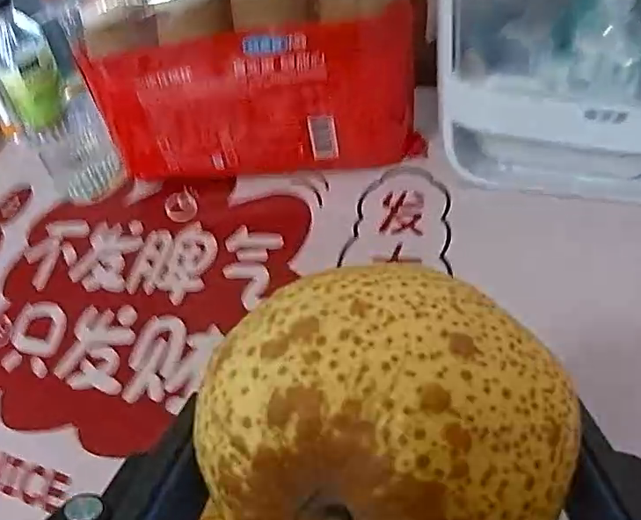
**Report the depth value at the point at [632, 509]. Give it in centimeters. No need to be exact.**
It's 7 cm away.

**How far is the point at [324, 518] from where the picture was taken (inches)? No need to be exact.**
Maybe 3 in.

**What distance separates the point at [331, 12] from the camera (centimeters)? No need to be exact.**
Roughly 37 cm.

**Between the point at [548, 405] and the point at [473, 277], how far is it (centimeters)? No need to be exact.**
Somewhere around 31 cm.

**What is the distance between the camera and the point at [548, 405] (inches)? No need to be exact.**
Maybe 3 in.

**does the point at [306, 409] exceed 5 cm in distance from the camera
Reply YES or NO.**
YES

